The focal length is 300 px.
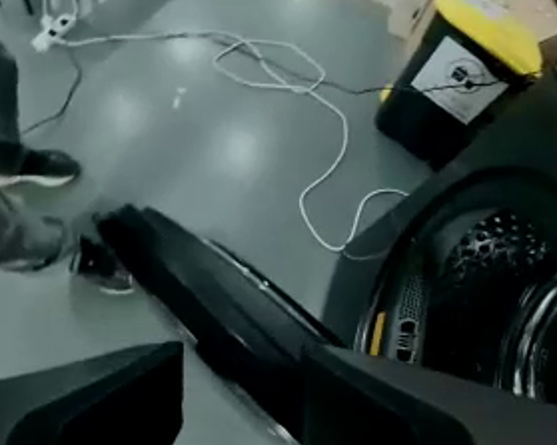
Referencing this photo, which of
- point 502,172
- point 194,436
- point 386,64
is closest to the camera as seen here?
point 502,172

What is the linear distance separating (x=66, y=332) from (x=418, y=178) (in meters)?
1.294

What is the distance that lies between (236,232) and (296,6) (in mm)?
1307

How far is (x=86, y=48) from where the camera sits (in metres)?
1.018

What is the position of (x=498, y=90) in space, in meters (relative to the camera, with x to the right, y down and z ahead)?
(0.671, -0.385, 0.774)

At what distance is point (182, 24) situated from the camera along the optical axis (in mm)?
1171

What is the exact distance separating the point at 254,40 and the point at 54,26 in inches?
36.29

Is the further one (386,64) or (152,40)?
(386,64)

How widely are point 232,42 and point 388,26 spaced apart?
3.180ft

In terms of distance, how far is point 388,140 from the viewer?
3.801 ft

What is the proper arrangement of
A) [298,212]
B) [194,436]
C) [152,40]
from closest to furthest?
[194,436] < [298,212] < [152,40]

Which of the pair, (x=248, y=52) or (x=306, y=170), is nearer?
(x=306, y=170)

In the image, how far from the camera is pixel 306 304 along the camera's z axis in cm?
85.5

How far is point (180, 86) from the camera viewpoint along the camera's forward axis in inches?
40.75

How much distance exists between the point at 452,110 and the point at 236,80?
79.2cm

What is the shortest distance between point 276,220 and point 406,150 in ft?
2.083

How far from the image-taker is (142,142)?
0.921 meters

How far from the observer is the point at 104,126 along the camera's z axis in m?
0.913

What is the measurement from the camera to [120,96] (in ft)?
3.172

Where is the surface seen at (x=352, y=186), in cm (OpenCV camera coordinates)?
(25.6, -12.2, 103.4)

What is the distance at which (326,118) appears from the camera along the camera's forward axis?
1.124 metres

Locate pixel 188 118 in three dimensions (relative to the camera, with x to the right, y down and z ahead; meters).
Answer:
(-0.311, -0.364, 0.990)

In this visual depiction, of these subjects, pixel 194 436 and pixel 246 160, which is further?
pixel 246 160
